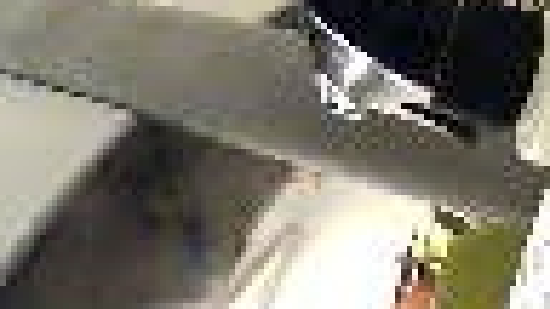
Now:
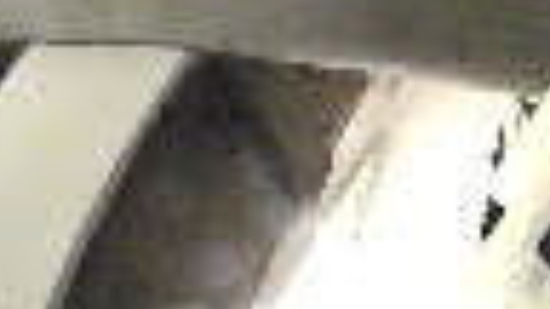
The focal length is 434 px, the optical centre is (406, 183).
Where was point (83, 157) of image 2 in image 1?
[16, 194]
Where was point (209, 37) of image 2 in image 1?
[156, 108]
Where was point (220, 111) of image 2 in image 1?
[151, 172]
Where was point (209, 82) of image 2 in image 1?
[146, 146]
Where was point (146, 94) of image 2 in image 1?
[87, 146]
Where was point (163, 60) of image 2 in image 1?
[109, 117]
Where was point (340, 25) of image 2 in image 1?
[281, 120]
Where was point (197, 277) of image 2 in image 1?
out of view
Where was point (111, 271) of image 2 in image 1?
out of view
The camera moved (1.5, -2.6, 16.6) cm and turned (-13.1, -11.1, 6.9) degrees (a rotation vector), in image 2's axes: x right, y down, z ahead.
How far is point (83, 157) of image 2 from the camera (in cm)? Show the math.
In image 1: (16, 194)
Lens distortion: too large to triangulate
Estimated depth ≈ 164.8 cm
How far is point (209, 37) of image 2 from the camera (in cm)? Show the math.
In image 1: (156, 108)
Lens distortion: too large to triangulate
Estimated depth ≈ 185.0 cm
